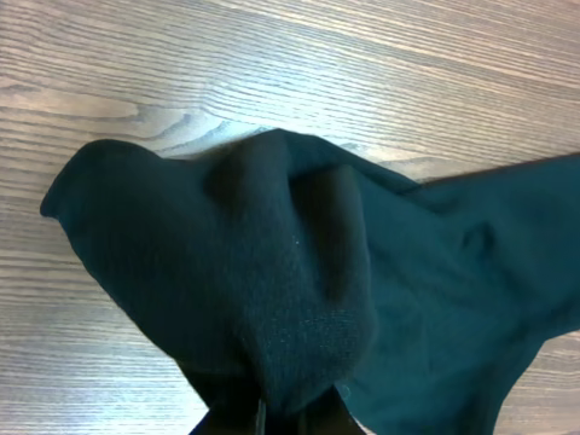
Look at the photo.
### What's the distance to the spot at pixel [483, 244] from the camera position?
~39 centimetres

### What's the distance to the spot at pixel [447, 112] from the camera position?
~38 centimetres

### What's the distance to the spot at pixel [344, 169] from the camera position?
~33 centimetres

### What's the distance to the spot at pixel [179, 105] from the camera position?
~31 centimetres

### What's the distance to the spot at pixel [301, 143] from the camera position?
~33 centimetres

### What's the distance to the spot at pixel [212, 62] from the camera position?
~31 centimetres

